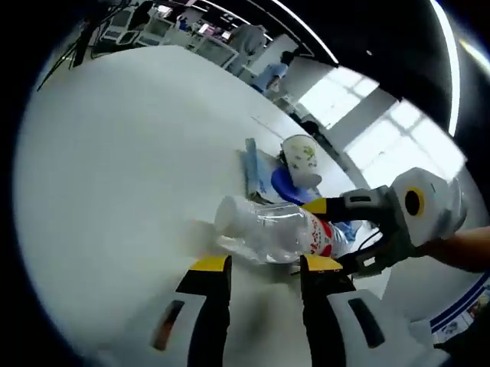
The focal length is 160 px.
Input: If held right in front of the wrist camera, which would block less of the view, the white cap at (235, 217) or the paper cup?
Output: The white cap.
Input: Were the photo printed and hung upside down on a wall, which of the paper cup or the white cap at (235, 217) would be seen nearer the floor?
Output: The paper cup.
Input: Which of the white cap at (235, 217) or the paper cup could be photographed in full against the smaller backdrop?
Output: The white cap.
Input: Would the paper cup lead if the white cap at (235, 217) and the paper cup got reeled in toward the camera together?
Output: No.
